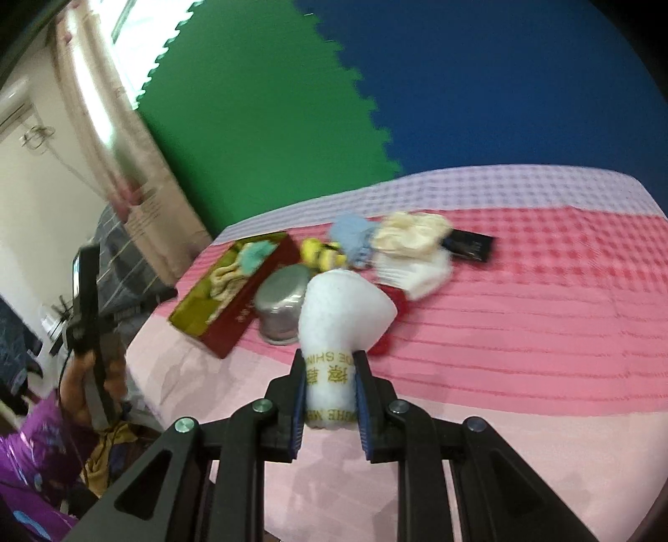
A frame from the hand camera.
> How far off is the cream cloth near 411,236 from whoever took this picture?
approximately 232 millimetres
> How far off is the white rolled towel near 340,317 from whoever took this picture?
approximately 108 millimetres
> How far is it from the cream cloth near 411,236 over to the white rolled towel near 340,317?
approximately 157 millimetres
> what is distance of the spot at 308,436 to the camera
approximately 199 millimetres
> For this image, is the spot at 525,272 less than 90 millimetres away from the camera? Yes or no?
no
